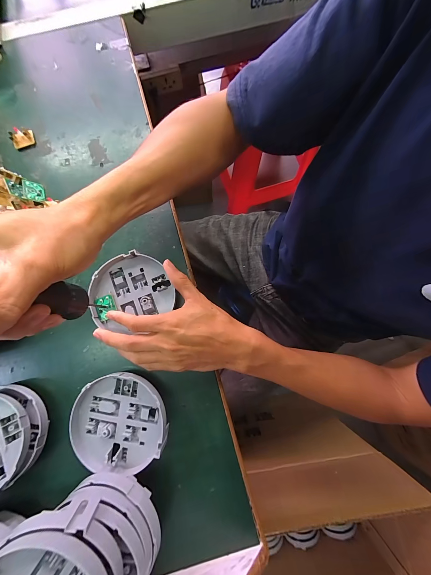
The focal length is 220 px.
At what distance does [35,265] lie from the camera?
0.128 meters

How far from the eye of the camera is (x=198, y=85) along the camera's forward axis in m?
0.712

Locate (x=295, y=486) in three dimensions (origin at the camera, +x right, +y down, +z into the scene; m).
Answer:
(0.154, 0.384, 0.433)

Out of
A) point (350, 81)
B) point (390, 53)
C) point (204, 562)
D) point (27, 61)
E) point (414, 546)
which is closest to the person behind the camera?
point (390, 53)

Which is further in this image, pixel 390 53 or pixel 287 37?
pixel 287 37

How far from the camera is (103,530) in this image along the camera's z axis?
185 mm

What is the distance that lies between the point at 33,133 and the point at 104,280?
262 mm

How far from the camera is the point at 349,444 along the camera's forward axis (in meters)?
0.534

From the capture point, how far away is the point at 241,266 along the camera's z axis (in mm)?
534

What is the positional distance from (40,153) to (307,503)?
71.5 centimetres

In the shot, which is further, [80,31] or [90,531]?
[80,31]

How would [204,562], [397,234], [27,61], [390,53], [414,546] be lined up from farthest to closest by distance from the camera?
[414,546], [27,61], [204,562], [397,234], [390,53]

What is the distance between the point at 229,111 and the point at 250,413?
84.8 centimetres

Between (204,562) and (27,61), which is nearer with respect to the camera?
(204,562)

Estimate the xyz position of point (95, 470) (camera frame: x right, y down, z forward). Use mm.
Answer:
(-130, 199, 243)

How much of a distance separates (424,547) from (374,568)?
12.6cm

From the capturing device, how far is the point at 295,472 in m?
0.471

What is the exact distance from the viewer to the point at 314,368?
272 millimetres

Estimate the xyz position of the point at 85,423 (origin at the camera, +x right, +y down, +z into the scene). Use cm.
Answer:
(-15.0, 15.7, 25.9)

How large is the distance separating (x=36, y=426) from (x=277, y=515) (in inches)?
15.63

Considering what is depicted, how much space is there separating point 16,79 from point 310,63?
45.5cm

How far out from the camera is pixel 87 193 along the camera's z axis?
6.95 inches

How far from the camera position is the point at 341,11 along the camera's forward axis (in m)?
0.169
